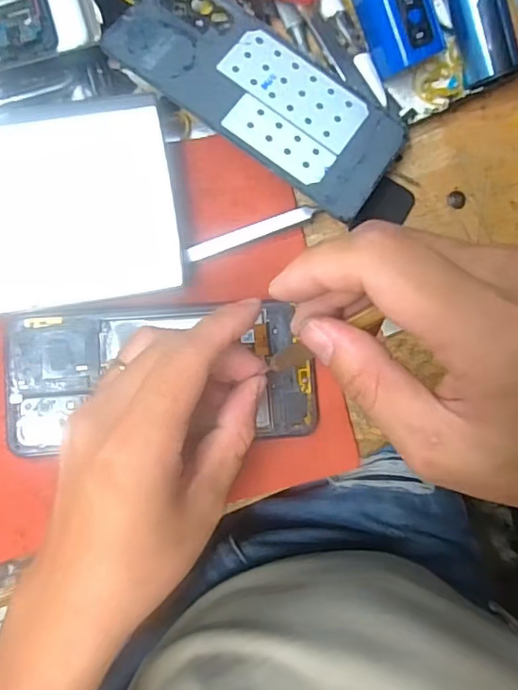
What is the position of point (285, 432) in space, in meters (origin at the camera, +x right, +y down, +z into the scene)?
(0.015, 0.048, 0.307)

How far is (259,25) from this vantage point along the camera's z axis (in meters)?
0.310

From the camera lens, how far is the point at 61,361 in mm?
298

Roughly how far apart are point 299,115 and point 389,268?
0.177 metres

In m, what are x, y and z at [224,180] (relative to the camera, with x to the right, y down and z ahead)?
(-0.020, -0.093, 0.319)

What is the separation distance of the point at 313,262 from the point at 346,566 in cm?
28.1

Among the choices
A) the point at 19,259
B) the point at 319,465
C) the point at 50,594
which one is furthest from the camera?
the point at 19,259

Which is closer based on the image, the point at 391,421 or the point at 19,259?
the point at 391,421

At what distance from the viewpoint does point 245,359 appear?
0.268 metres

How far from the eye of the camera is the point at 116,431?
0.700ft

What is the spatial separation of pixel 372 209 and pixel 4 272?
0.747ft

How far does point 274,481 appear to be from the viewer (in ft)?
1.018

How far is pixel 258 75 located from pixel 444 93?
0.114m

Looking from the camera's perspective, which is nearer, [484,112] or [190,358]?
[190,358]

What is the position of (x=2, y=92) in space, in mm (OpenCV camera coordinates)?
(-139, -138, 307)

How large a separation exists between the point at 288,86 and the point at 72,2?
0.398 feet

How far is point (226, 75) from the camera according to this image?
29.9 cm

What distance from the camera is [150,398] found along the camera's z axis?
218mm

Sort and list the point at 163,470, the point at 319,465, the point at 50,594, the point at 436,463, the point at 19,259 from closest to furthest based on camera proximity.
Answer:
the point at 436,463 < the point at 163,470 < the point at 50,594 < the point at 319,465 < the point at 19,259

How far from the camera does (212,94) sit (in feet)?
0.972

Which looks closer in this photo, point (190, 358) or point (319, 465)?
point (190, 358)

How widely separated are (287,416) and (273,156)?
139 millimetres

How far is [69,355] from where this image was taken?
0.980 feet
